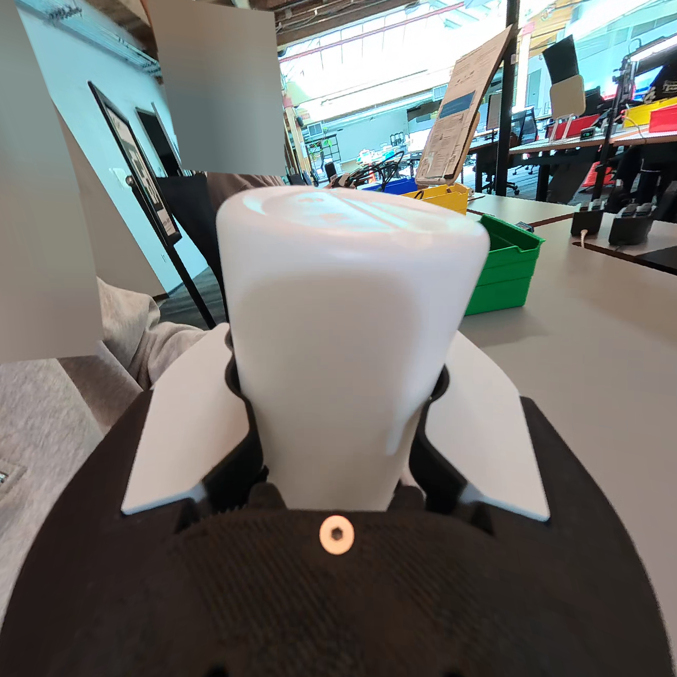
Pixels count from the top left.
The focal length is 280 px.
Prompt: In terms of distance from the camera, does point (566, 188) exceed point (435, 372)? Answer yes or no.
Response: yes

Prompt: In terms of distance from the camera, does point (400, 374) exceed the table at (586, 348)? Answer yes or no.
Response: no

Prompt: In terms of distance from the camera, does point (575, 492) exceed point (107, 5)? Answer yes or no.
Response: no

